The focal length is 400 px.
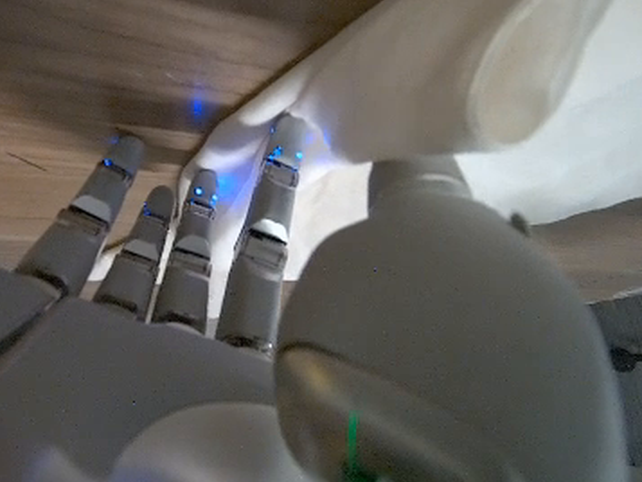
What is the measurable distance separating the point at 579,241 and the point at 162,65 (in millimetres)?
343

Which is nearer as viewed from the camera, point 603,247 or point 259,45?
point 259,45

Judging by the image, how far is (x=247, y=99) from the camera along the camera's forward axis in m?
0.140

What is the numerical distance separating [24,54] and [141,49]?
0.036 metres

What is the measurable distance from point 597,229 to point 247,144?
0.286m

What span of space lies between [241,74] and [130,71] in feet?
0.121

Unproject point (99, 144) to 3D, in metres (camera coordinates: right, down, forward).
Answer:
(-0.092, -0.037, 0.151)

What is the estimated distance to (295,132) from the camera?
0.447 feet

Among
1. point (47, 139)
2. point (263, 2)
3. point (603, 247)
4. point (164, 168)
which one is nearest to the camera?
point (263, 2)

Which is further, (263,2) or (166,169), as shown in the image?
(166,169)

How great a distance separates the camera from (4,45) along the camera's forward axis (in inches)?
3.97

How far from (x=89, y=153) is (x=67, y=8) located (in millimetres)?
71

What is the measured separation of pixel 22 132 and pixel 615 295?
673 mm

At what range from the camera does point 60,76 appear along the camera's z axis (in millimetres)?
115

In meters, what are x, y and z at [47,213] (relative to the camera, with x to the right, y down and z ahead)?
(-0.152, -0.014, 0.196)

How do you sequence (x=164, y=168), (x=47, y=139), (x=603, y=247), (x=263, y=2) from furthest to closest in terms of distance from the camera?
1. (x=603, y=247)
2. (x=164, y=168)
3. (x=47, y=139)
4. (x=263, y=2)

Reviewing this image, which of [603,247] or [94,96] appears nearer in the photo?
[94,96]

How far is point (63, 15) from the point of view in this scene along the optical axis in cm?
9.7

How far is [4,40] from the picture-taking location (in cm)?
9.9

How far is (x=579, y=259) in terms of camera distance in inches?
16.29

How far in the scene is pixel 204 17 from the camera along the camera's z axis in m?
0.109

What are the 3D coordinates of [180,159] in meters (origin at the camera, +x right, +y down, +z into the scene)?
(-0.061, -0.033, 0.166)

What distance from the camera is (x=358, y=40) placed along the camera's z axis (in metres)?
0.118
